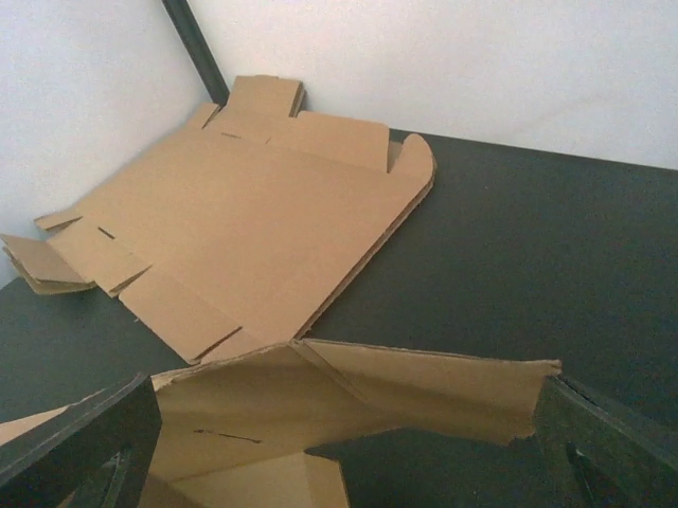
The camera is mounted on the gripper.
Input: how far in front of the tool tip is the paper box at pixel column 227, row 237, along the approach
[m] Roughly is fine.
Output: 0.40 meters from the fingertips.
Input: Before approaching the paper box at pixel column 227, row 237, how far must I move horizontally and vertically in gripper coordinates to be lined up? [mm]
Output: The alignment correction needed for the paper box at pixel column 227, row 237 in gripper coordinates is 143 millimeters left and 132 millimeters down.
